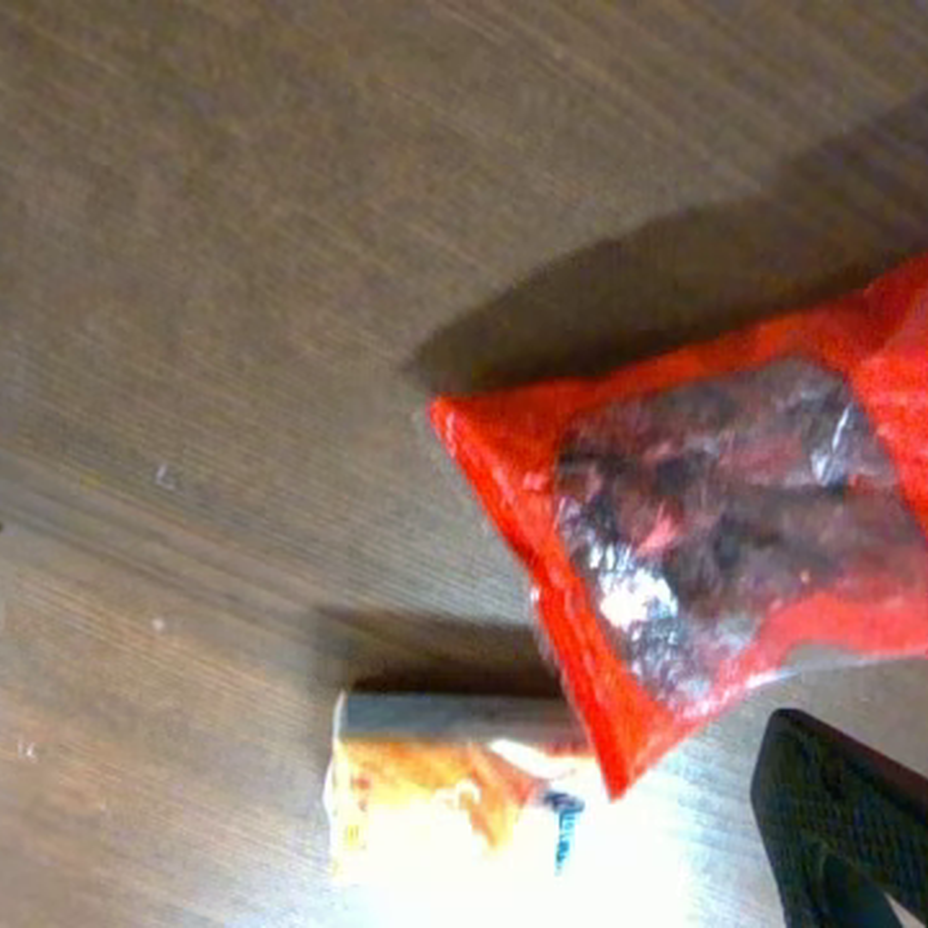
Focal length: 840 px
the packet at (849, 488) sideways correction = 11.1 centimeters to the right
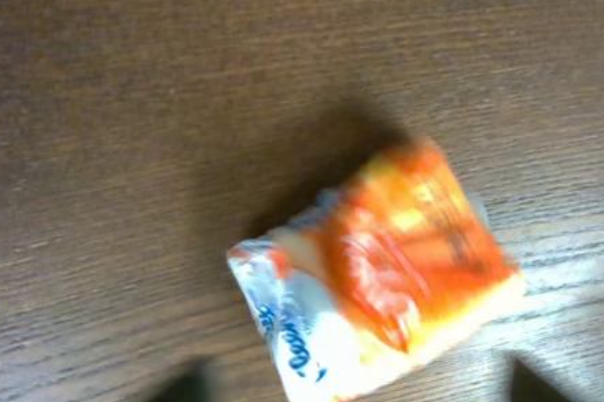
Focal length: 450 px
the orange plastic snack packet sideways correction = 0.5 centimeters to the right
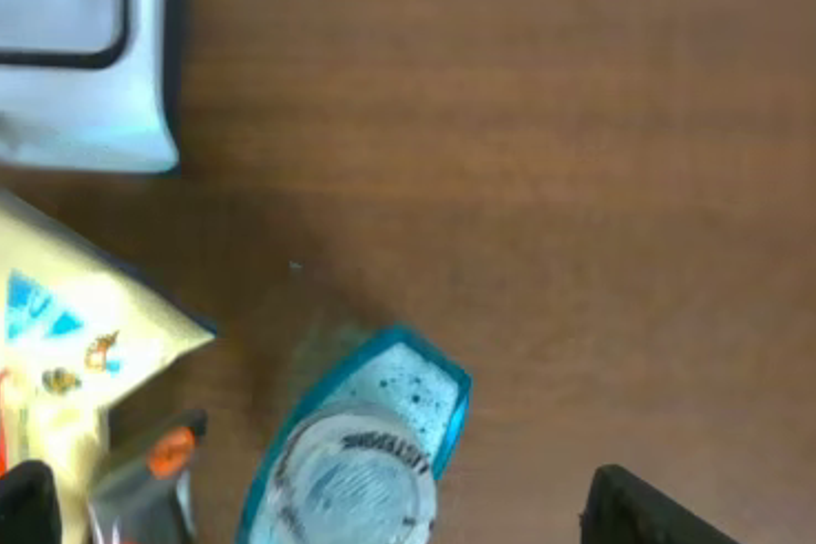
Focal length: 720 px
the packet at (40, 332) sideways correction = 10.0 centimeters to the left
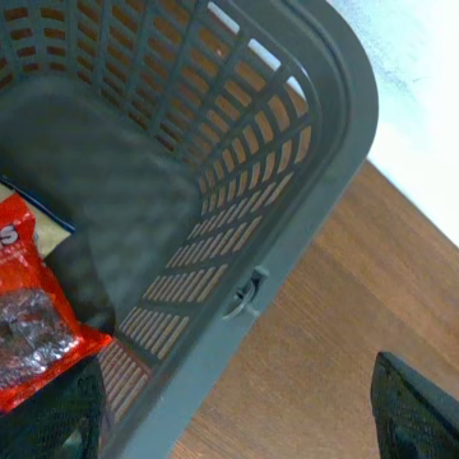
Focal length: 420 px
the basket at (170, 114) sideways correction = 6.7 centimeters to the left
